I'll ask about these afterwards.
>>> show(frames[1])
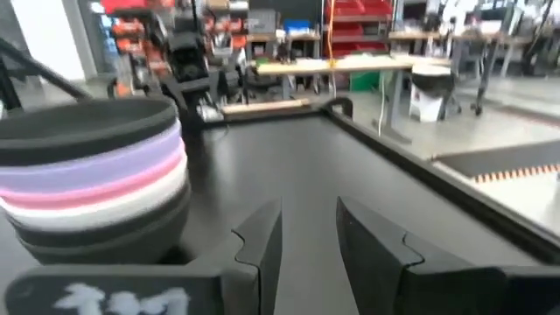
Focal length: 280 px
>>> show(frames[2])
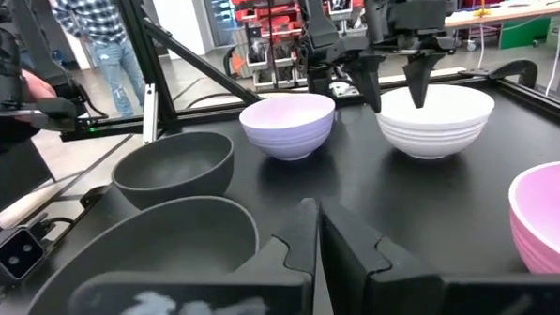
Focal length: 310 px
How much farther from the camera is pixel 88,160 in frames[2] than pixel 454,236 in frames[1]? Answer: 237 cm
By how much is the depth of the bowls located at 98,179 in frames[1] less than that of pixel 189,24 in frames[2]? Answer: 435 cm
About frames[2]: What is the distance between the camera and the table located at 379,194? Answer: 37 cm
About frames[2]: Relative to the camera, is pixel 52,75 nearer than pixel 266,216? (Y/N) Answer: N
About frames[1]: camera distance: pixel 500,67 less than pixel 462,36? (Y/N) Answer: N
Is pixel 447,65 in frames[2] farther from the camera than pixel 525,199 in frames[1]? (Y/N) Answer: Y
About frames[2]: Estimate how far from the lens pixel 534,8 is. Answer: 192 cm
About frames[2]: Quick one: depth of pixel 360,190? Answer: 39 cm
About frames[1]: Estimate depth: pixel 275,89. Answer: 319 cm
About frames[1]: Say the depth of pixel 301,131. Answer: 67 cm
